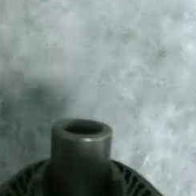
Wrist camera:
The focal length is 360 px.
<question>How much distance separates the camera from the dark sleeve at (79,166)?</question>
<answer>approximately 10.7 centimetres</answer>
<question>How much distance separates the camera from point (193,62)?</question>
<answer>approximately 16.6 centimetres</answer>
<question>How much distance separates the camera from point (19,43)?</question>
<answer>approximately 14.8 centimetres</answer>
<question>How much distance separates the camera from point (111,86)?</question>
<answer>approximately 15.3 centimetres</answer>
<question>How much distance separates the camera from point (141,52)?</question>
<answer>approximately 16.1 centimetres</answer>
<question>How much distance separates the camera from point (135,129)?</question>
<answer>approximately 15.1 centimetres</answer>
